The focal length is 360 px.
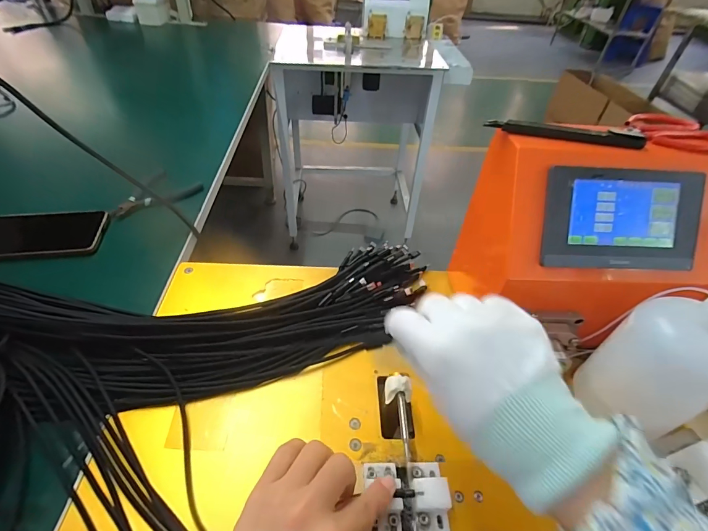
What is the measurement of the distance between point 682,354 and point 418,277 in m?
0.254

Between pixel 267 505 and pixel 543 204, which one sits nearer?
pixel 267 505

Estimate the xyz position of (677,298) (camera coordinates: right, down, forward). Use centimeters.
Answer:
(25.1, 2.6, 28.2)

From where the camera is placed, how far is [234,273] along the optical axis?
445 millimetres

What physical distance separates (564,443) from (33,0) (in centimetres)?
189.3

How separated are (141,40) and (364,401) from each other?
1.438 metres

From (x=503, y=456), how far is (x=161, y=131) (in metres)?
1.647

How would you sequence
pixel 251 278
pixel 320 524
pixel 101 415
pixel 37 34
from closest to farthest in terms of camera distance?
1. pixel 320 524
2. pixel 101 415
3. pixel 251 278
4. pixel 37 34

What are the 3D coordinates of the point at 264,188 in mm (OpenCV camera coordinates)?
(-423, -365, 1709)

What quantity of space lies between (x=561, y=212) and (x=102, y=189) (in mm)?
1103

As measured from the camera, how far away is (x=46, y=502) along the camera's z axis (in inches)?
10.46

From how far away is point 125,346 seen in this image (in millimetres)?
354

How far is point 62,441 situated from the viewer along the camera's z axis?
294 millimetres

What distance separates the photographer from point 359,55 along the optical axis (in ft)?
4.352

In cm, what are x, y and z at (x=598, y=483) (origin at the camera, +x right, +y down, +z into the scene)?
(11.0, 9.8, 16.4)

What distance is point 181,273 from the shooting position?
0.437 metres

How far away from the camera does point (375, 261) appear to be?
441 mm

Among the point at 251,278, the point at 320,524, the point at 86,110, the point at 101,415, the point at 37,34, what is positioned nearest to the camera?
the point at 320,524

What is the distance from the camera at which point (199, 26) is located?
127.3 centimetres

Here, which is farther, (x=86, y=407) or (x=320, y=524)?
(x=86, y=407)

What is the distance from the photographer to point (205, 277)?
43.7cm

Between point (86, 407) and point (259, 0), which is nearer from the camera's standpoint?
point (86, 407)

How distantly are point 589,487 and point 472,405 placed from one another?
2.32 inches
